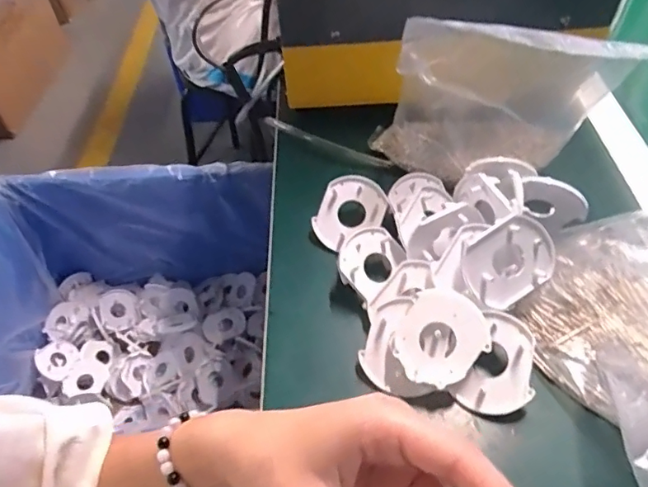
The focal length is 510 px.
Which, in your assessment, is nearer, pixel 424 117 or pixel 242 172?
pixel 424 117

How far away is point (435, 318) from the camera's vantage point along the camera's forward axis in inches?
14.54

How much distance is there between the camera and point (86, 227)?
842mm

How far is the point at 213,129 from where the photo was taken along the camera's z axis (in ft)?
5.820

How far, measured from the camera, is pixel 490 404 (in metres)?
0.355

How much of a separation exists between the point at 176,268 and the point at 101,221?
158mm

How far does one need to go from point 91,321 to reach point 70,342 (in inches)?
1.84

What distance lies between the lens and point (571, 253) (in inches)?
16.91

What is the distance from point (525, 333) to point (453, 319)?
51 millimetres

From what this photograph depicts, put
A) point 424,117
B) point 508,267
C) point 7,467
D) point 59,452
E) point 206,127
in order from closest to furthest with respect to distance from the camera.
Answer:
point 7,467
point 59,452
point 508,267
point 424,117
point 206,127

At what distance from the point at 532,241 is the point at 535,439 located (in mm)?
139

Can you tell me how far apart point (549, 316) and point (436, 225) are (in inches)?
4.35

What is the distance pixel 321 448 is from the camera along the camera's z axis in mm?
193

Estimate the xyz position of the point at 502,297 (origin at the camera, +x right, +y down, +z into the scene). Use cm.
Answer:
(13.4, 4.1, 38.4)

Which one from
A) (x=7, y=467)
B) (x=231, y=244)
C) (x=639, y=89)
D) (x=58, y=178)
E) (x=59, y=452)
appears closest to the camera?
(x=7, y=467)

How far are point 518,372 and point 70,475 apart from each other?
0.286 metres

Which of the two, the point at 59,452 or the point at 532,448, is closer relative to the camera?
the point at 59,452

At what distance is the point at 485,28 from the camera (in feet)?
1.216

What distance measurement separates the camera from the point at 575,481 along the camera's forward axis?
33.1 cm

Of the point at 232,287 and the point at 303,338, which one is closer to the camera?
the point at 303,338

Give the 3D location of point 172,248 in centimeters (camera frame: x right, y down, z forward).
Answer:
(-26.3, 0.9, 88.8)

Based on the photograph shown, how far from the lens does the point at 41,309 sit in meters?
0.858

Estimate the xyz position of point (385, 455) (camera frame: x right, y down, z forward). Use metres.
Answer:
(0.023, 0.078, 0.189)
